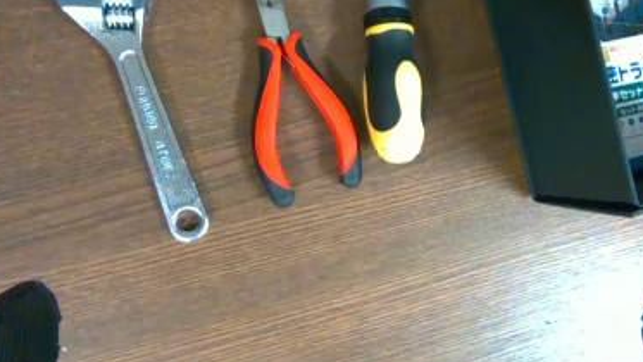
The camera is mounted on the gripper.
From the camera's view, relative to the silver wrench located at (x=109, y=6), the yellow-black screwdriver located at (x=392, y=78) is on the right.
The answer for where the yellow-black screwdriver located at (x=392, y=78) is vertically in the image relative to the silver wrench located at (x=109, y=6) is down.
